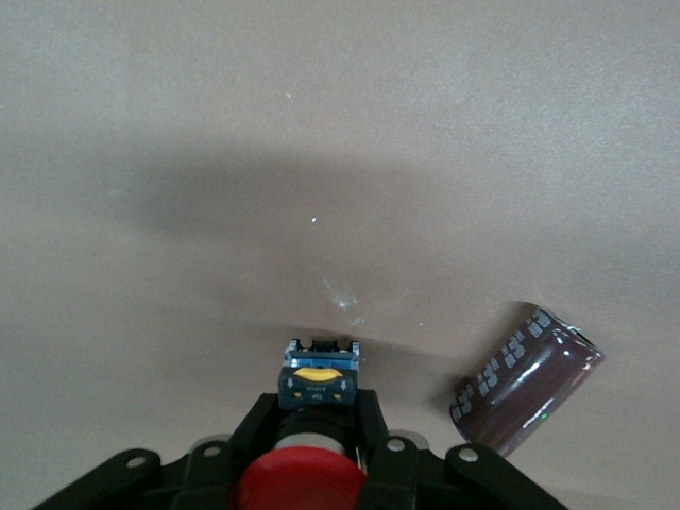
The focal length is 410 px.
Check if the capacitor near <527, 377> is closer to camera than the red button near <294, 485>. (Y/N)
N

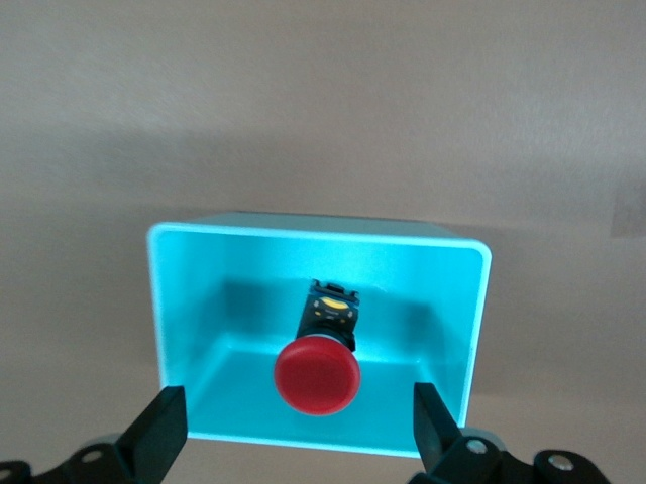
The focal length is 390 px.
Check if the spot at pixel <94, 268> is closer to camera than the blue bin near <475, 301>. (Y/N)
N

